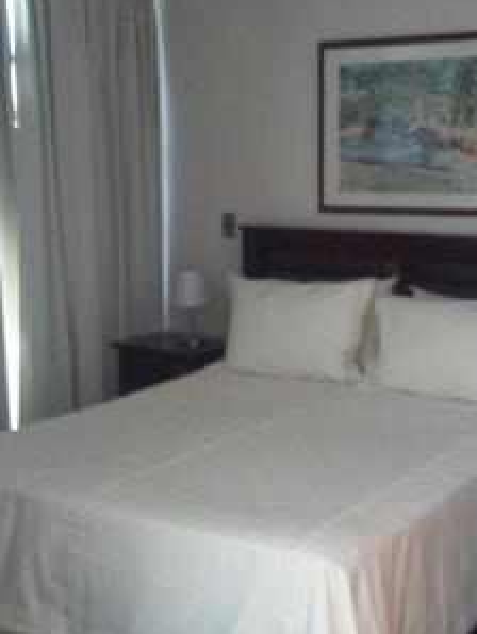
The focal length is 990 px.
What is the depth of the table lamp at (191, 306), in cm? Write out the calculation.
Edges: (192, 268), (192, 348)
True size ≈ 36.1 cm
Size in pixels = 348 - 268 = 80 px
Depth = focal length × true size / size in pixels = 990 × 36.1 / 80 = 446.7 cm
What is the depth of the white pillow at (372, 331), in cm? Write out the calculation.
Edges: (392, 276), (359, 371)
True size ≈ 40.2 cm
Size in pixels = √((392 - 359)² + (371 - 276)²) = 101 px
Depth = focal length × true size / size in pixels = 990 × 40.2 / 101 = 394.0 cm
